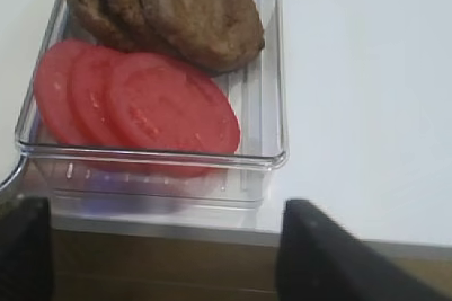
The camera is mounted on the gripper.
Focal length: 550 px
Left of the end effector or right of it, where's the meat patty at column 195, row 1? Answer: right
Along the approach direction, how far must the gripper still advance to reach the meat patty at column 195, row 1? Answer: about 22.2 centimeters
